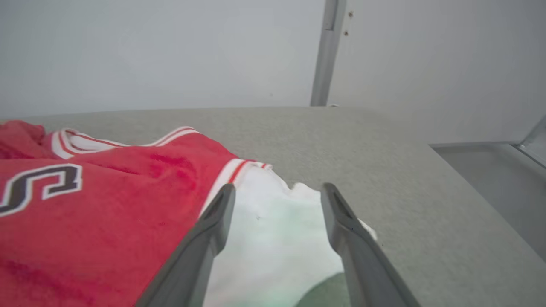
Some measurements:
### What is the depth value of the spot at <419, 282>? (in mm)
About 143 mm.

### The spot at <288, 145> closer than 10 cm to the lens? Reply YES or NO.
NO

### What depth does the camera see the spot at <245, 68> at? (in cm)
That's 43.9 cm.

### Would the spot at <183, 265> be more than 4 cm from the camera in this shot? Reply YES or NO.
YES

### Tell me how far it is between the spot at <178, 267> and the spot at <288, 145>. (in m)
roughly 0.202 m

